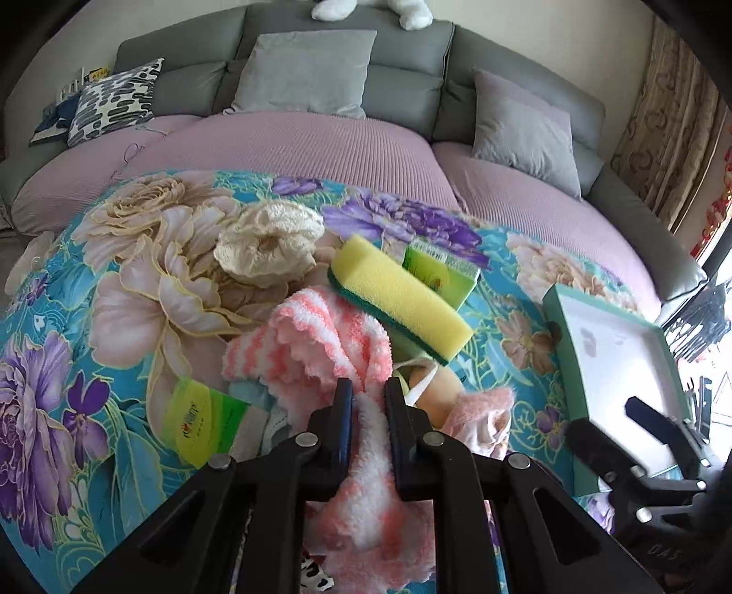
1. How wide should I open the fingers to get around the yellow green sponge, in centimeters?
3.0
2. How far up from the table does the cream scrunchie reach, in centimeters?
4.5
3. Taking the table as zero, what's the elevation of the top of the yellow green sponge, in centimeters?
8.2
